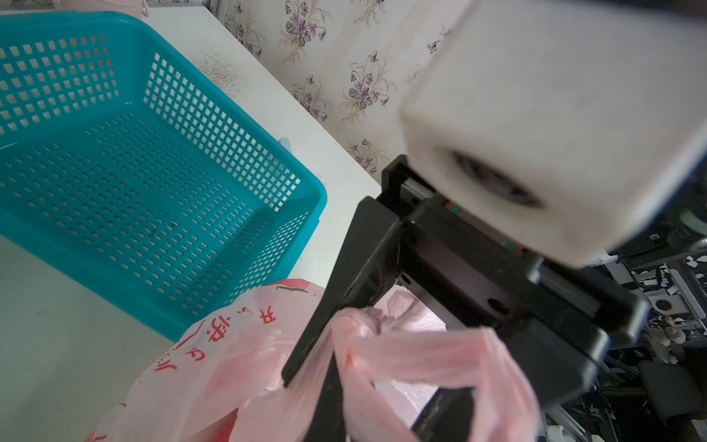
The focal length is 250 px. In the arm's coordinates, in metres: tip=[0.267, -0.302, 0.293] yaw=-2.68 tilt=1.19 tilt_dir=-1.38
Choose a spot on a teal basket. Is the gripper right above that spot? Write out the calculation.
Teal basket: at (153, 194)
Spot straight below the gripper: (211, 397)
Gap right in the image ≈ -0.140 m
Gap up in the image ≈ 0.211 m
Image right, in the arm's axes = (cos(yaw), sin(yaw)) = (cos(-2.68), sin(-2.68)) = (-0.895, -0.445)
Image up, in the arm's axes = (-sin(yaw), cos(yaw)) = (0.445, -0.895)
Move = gap right × image right + gap up × image up = -0.140 × (-0.895, -0.445) + 0.211 × (0.445, -0.895) = (0.219, -0.127) m
Target = tip + move = (0.267, -0.302) + (0.219, -0.127) = (0.486, -0.429) m
Distance to move = √(0.219² + (-0.127)²) = 0.253 m
Lined up (within 0.02 m)? 0.253 ≥ 0.02, so no
